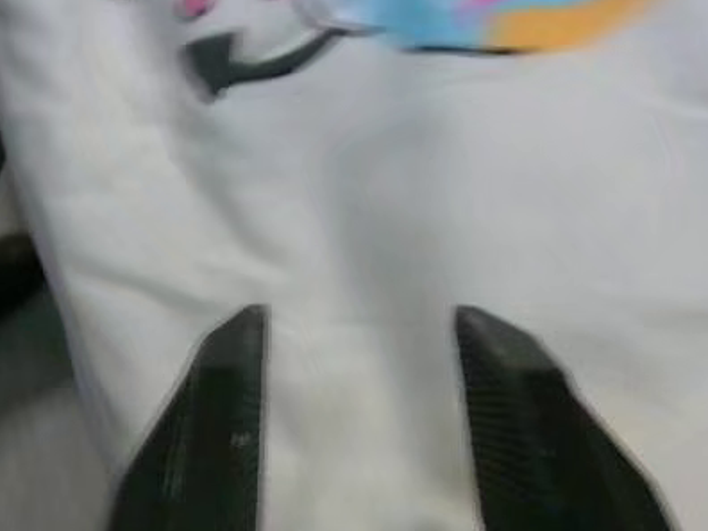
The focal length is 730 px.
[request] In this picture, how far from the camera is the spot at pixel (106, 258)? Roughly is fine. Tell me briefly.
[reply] Roughly 20 cm from the viewpoint.
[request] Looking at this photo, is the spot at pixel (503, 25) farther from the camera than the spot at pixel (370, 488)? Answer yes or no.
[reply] Yes
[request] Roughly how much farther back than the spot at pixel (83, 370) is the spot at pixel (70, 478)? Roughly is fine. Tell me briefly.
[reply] 50 cm more distance.
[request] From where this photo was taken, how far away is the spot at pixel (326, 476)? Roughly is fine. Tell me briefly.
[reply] 17 cm.
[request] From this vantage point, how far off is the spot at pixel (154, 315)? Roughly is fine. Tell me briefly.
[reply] Estimated at 19 cm.
